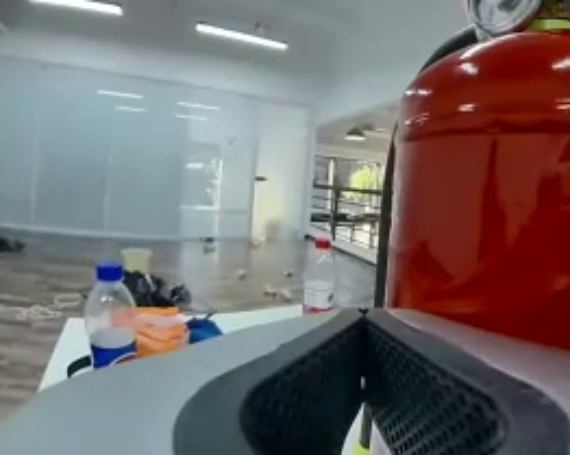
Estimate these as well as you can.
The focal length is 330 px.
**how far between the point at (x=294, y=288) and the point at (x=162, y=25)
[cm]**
422.0

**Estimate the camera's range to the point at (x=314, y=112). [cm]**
551.3

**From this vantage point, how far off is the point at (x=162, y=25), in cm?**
436.9

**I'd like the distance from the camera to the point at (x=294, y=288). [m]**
3.367

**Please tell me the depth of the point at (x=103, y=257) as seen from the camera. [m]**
3.900

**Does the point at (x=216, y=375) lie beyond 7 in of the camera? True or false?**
False

